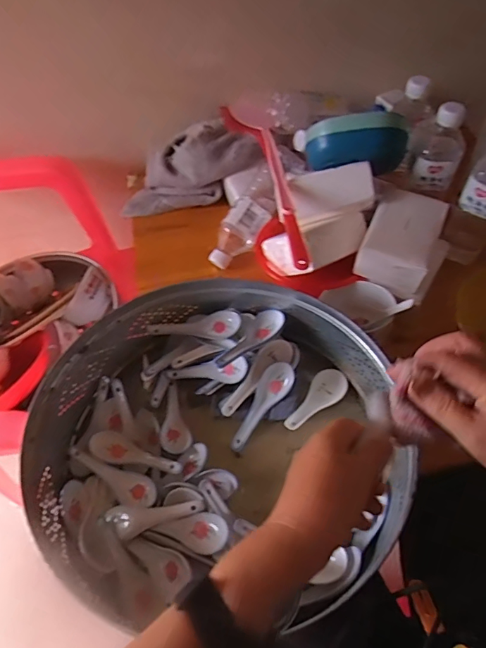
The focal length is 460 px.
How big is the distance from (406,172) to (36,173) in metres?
0.639

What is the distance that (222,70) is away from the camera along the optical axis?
997mm

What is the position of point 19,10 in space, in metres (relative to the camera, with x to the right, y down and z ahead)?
(-0.355, -0.498, 0.726)

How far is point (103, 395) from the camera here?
593mm

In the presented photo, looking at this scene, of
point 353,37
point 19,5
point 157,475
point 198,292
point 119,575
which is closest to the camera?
point 119,575

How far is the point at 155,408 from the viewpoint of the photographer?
0.601 m

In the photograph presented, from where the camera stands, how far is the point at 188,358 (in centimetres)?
61.7

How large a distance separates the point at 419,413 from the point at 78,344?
1.285ft

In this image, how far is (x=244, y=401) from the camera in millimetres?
581

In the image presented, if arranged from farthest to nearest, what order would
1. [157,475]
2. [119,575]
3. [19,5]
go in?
[19,5] → [157,475] → [119,575]

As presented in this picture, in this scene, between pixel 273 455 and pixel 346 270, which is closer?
pixel 273 455

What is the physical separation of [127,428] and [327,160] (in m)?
0.462

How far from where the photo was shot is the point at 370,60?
2.973ft

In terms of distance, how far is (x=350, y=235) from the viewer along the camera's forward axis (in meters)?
0.701

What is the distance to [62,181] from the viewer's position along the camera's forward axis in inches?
33.26

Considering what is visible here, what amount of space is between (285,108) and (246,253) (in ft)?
0.742

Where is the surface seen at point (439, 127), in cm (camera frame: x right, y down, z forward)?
(27.0, -27.0, 63.0)

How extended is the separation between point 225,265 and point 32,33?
0.500 meters

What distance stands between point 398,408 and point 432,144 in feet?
1.527

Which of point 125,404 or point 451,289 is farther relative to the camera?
point 451,289

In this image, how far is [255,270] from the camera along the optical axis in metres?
0.737

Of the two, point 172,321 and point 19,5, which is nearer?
point 172,321

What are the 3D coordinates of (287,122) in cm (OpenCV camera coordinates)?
(7.0, -31.5, 71.4)
